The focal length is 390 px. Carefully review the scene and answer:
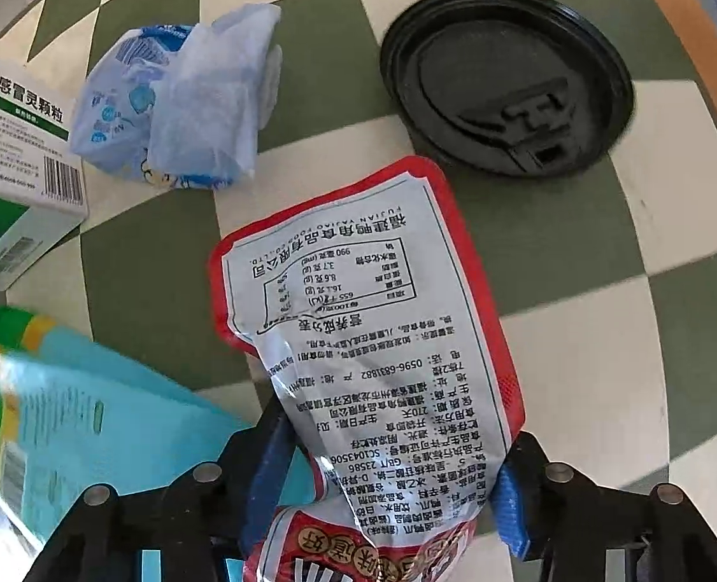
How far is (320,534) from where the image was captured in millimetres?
94

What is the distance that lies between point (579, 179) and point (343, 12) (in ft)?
0.364

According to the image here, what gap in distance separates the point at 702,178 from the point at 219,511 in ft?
0.638

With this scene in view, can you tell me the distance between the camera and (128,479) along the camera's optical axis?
105mm

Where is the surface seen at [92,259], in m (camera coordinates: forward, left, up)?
(0.139, 0.114, 0.014)

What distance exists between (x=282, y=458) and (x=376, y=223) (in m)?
0.071

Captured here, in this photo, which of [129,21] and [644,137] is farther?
[129,21]

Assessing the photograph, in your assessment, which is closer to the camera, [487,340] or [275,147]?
[487,340]

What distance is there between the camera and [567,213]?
11.5 cm

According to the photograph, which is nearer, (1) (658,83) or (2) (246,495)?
(2) (246,495)

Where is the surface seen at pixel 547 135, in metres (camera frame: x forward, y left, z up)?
(0.115, -0.064, 0.054)

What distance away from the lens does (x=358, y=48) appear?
0.416 feet

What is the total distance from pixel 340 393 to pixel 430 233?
50 mm

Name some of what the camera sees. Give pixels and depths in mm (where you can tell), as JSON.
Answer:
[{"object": "black cup lid", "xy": [506, 81], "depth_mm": 119}, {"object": "crumpled blue tissue pack", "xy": [187, 112]}, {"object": "red-edged snack pouch", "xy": [358, 322], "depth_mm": 106}]

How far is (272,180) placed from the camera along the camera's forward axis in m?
0.129

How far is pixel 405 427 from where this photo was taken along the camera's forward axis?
0.320 feet

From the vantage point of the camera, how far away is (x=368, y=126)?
126 mm

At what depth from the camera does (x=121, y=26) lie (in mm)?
144
